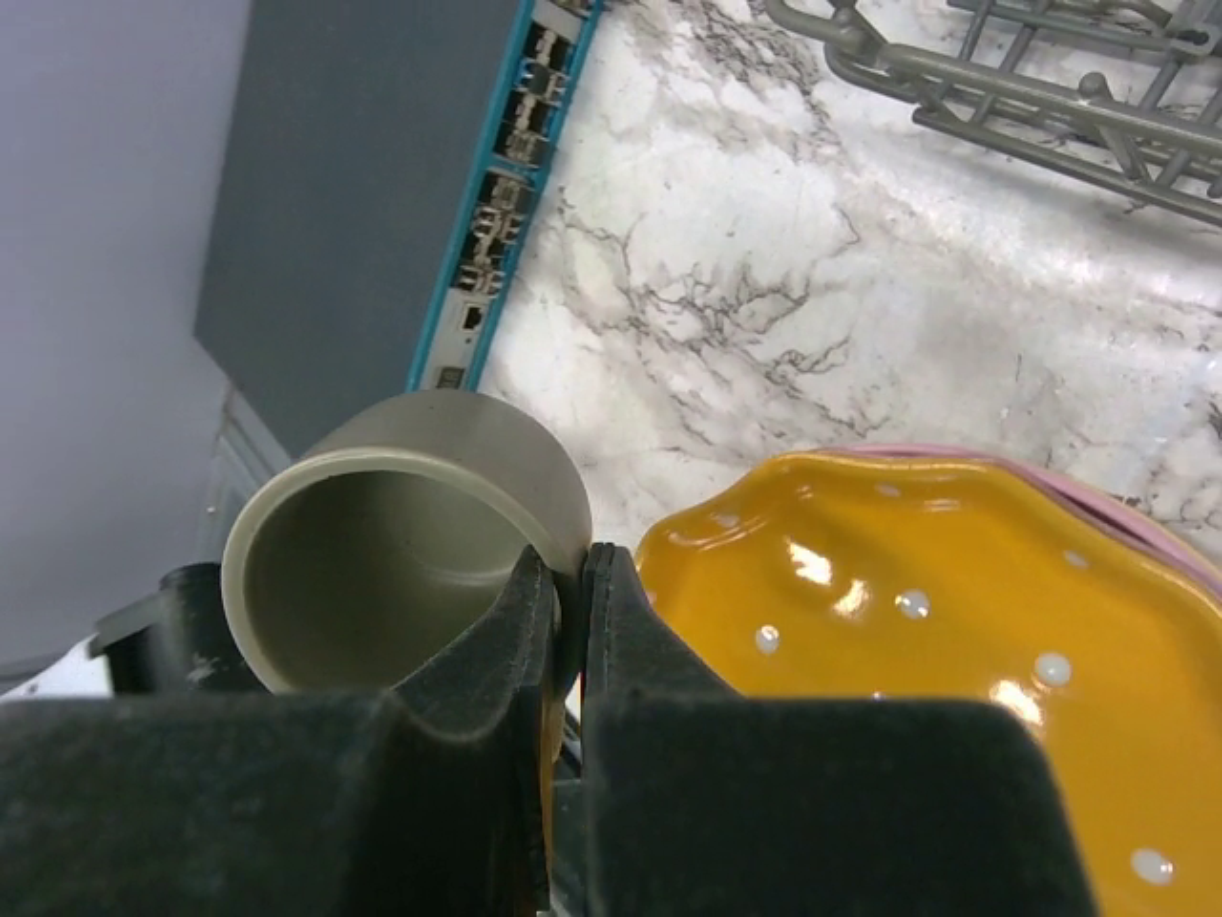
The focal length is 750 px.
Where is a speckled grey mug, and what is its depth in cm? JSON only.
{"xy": [375, 549], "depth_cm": 16.3}
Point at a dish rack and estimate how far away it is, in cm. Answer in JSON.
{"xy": [1142, 33], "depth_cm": 20.8}
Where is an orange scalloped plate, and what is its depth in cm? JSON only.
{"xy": [837, 574], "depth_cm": 21.7}
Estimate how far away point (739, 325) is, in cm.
29.8
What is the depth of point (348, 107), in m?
0.414
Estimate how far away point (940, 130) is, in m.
0.245
